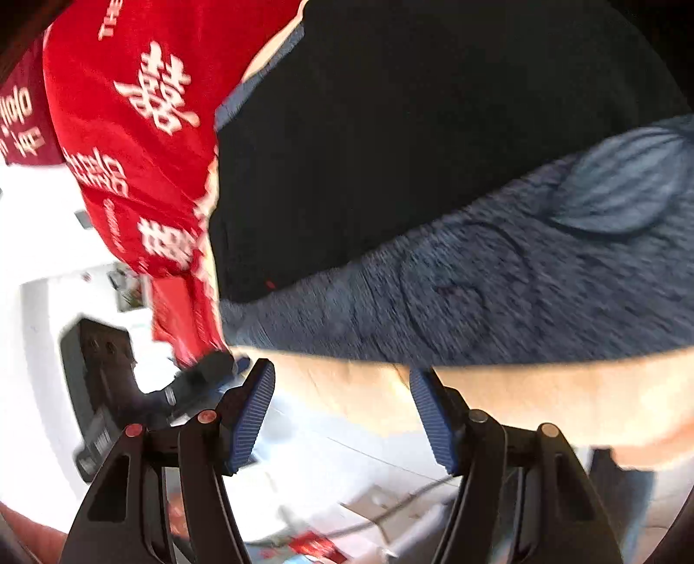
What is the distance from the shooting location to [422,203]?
0.115 meters

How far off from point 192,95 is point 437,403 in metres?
0.538

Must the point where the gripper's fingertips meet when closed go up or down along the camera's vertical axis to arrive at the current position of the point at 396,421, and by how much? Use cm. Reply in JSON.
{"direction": "down", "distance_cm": 6.5}

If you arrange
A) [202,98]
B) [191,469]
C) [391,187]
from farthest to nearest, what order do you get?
[202,98] > [391,187] > [191,469]

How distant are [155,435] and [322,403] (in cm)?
20.4

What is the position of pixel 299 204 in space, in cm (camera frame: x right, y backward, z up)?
(-3.0, -18.6, 6.5)

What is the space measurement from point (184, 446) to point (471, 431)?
0.079 m

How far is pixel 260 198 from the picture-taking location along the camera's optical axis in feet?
0.748

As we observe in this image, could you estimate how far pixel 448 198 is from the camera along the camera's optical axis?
0.340 feet

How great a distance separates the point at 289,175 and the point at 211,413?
17.8 cm

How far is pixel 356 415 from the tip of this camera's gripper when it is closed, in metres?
0.118

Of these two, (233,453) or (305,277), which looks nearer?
(233,453)

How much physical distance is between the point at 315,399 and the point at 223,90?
1.637ft

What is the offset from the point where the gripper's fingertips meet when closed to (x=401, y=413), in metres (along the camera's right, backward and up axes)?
(0.044, -0.055, -0.053)

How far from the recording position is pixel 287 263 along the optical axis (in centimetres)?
20.4

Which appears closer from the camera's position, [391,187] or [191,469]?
[191,469]

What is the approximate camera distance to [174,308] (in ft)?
3.302

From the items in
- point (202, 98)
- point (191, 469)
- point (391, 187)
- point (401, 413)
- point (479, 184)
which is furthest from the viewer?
point (202, 98)

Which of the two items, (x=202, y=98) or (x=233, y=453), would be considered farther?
(x=202, y=98)

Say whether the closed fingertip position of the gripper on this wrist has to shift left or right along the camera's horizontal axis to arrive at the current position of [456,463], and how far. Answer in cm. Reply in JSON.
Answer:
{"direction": "right", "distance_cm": 3.0}

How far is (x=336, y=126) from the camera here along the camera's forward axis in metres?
0.151

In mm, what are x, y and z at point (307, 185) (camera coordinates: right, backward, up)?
(-23, -178, 77)

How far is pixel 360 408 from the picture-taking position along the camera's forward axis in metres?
0.214

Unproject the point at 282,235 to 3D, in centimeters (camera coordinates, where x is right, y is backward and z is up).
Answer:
(-4.7, -20.7, 4.6)

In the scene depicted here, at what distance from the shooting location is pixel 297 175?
0.186 meters

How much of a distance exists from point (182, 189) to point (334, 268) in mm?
646

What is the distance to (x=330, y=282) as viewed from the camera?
168mm
